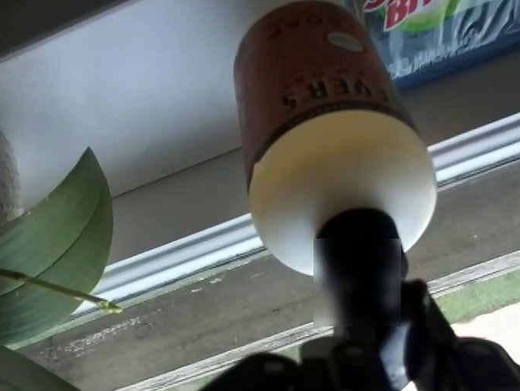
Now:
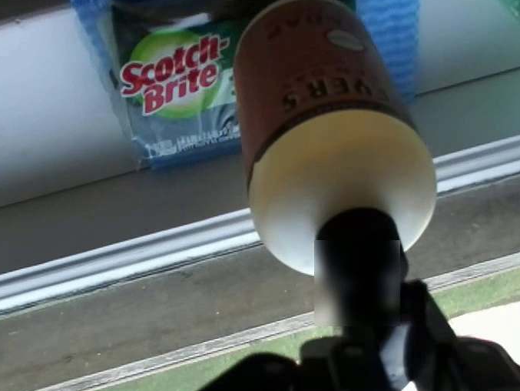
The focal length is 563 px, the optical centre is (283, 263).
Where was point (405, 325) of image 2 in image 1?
on the gripper
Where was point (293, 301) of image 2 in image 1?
[513, 236]
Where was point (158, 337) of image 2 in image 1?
hidden
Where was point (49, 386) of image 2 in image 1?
[260, 340]
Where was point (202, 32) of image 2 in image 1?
out of view
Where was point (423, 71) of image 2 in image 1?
out of view
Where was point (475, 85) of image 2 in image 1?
out of view
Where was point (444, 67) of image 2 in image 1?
out of view
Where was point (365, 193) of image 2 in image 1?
moved
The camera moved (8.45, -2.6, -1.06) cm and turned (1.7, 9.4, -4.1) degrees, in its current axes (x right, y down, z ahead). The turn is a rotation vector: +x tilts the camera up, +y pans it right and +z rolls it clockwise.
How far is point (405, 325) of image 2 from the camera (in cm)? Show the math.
Match in image 1: it moves with the camera, so can't triangulate
Estimated depth ≈ 15.6 cm
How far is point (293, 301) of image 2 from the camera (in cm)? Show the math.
Match in image 1: (513, 236)
Lens distortion: small
Without the rotation = (513, 236) rotated by (-1.7, -9.4, 4.1) degrees = (412, 266)
Parallax in x = 412 - 293 = 119 px
Pixels from centre = 412 - 283 = 129 px
Depth = (focal length * move right - pixels from centre * move ahead) / parallax = (563 * 8.45 - 129 * (-1.06)) / 119 = (4757.35 - (-136.74)) / 119 = 4894.09 / 119 = 41.1 cm
